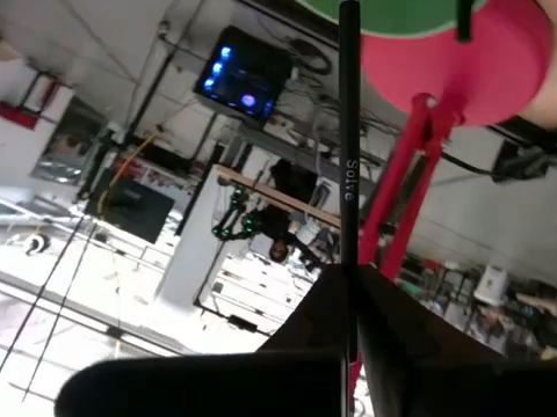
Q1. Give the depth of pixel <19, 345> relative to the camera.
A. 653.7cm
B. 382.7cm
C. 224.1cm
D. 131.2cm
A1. B

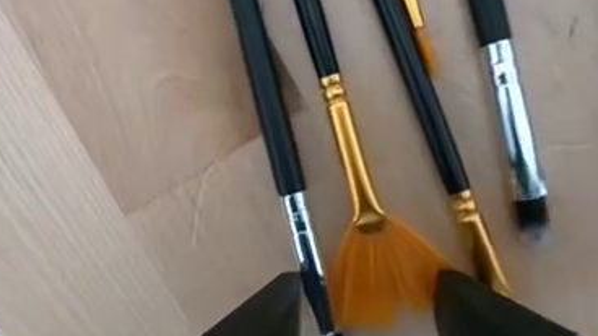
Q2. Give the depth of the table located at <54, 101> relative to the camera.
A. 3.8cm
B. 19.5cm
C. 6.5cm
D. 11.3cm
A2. D

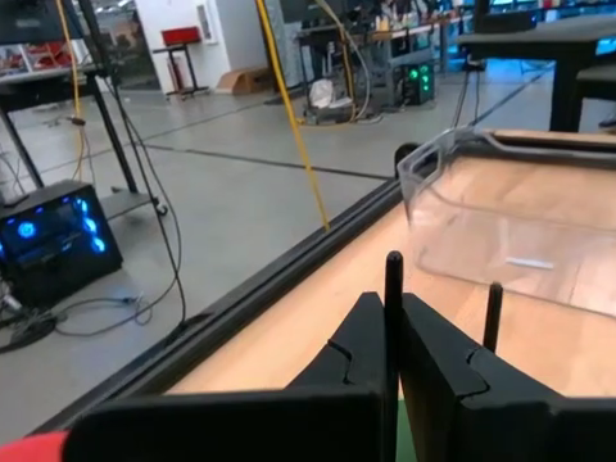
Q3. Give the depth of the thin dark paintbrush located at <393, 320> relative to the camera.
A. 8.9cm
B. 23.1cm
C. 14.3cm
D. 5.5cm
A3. A

